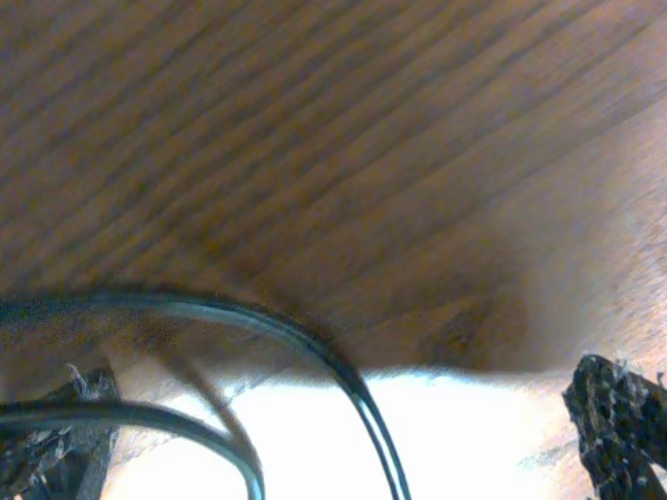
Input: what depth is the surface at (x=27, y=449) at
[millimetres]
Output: approximately 69 millimetres
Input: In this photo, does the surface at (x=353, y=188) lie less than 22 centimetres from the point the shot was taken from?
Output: yes
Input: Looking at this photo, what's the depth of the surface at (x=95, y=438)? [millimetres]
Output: approximately 87 millimetres
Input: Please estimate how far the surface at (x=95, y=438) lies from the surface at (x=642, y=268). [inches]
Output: approximately 4.9 inches
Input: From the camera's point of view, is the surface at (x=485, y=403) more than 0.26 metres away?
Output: no
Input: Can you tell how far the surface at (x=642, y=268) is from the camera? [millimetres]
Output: approximately 104 millimetres
